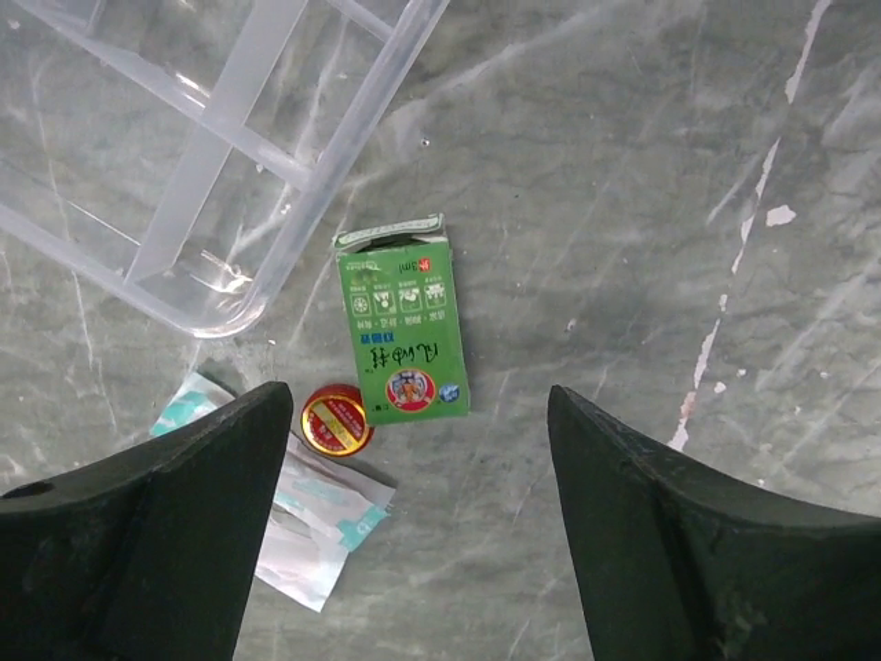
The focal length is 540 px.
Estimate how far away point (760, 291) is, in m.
0.177
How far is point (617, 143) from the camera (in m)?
0.164
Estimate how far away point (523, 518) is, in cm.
20.7
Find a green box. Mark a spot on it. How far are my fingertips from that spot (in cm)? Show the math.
Where the fingertips would meet: at (443, 402), depth ~ 14.9 cm
Green box: at (395, 267), depth ~ 15.5 cm
Forward = object depth - fingertip depth = 15.5 - 14.9 = 0.6 cm
Right of the fingertips ~ -1.4 cm
Down from the fingertips ~ -3.8 cm
Straight-line distance = sqrt(forward**2 + right**2 + down**2) = sqrt(0.6**2 + (-1.4)**2 + (-3.8)**2) = 4.1 cm
